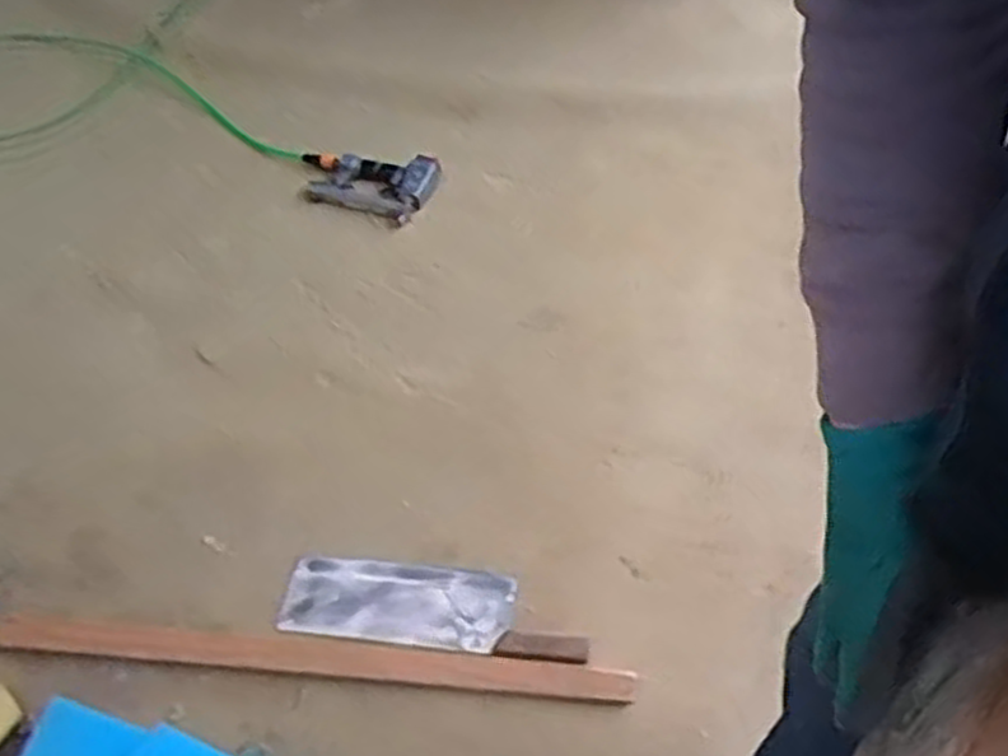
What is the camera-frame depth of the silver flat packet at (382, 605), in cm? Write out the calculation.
Edge pixels: (285, 592), (514, 616)
Physical size across the line of sight ≈ 30.1 cm
Size in pixels = √((514 − 285)² + (616 − 592)²) = 230 px
Focal length ≈ 960 px
Depth = focal length × physical size ÷ size in pixels = 960 × 30.1 ÷ 230 = 125.6 cm
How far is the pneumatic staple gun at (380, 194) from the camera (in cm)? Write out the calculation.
Edge pixels: (304, 189), (437, 188)
Physical size across the line of sight ≈ 22.7 cm
Size in pixels = √((437 − 304)² + (189 − 188)²) = 133 px
Depth = focal length × physical size ÷ size in pixels = 960 × 22.7 ÷ 133 = 163.8 cm
